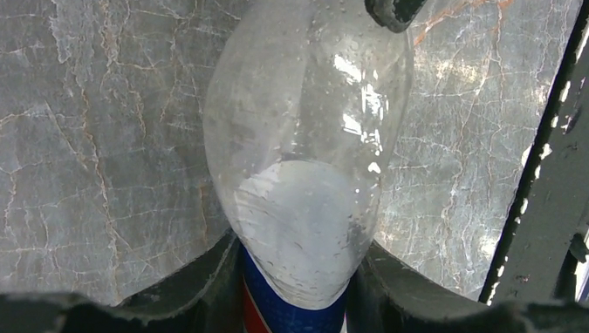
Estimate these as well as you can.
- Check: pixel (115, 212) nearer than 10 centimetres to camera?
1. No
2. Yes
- 1. No
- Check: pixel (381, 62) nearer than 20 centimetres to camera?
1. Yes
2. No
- 1. Yes
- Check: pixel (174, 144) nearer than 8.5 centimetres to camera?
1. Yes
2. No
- 2. No
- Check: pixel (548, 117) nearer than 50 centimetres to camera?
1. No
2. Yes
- 2. Yes
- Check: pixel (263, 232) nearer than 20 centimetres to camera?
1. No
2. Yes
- 2. Yes
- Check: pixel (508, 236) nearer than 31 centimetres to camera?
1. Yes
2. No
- 1. Yes
